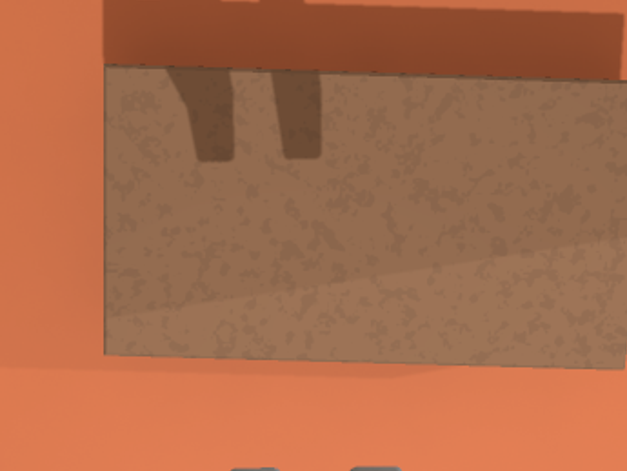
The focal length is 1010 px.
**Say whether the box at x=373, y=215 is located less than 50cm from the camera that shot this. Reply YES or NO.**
YES

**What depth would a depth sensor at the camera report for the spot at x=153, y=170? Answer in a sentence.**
As far as I can tell, the spot at x=153, y=170 is 22.8cm from the camera.

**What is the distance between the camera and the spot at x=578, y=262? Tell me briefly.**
The spot at x=578, y=262 lies at roughly 23.9cm from the camera.

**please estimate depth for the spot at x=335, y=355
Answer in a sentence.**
From the viewpoint of this photo, the spot at x=335, y=355 is 23.8cm away.

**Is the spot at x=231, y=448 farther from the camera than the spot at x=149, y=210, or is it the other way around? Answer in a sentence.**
When the spot at x=231, y=448 and the spot at x=149, y=210 are compared by camera distance, the farther is the spot at x=231, y=448.

